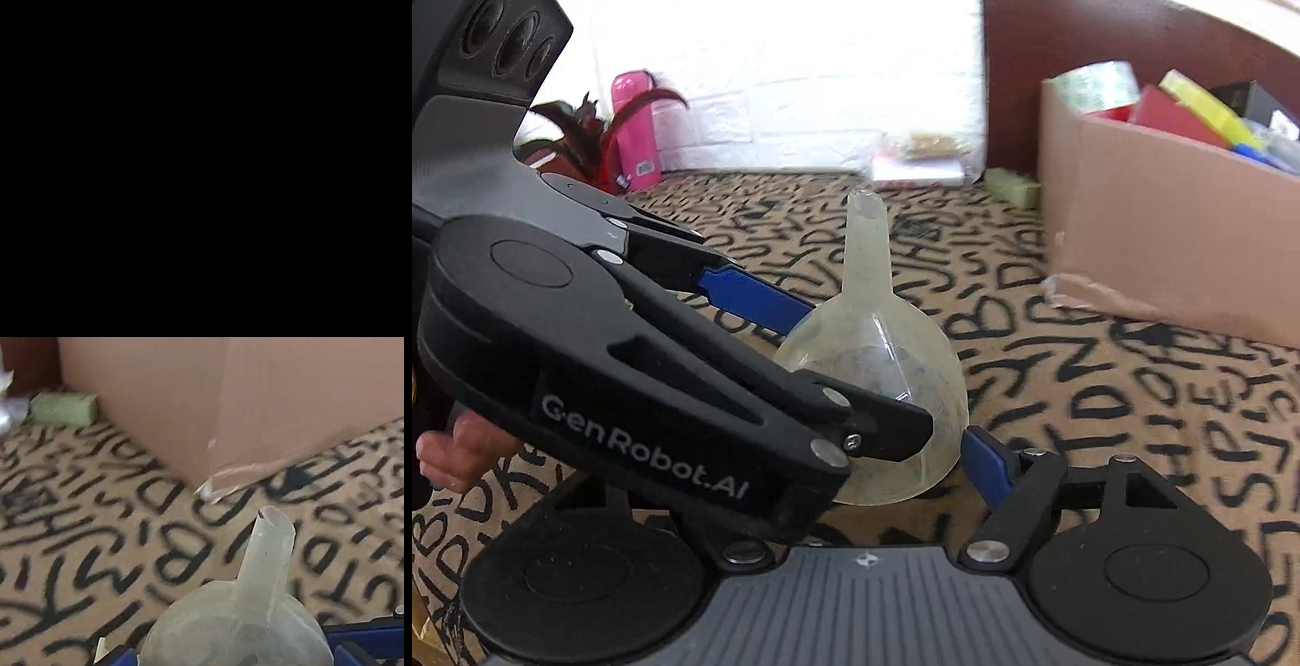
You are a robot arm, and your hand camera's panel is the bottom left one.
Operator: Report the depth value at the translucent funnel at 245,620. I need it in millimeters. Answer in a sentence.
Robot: The camera sees the translucent funnel at 245,620 at a depth of 123 mm.
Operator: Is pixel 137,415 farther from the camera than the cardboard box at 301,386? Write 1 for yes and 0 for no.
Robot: 1
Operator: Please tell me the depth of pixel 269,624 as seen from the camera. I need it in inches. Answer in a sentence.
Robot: The camera is separated from pixel 269,624 by 4.8 in.
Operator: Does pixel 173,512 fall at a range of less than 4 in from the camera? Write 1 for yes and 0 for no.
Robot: 0
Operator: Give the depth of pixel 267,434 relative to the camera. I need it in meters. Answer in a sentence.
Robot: From the viewpoint of this photo, pixel 267,434 is 0.278 m away.
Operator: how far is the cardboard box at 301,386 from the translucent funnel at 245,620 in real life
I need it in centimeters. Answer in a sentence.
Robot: The cardboard box at 301,386 lies at a distance from the translucent funnel at 245,620 of about 19.2 cm.
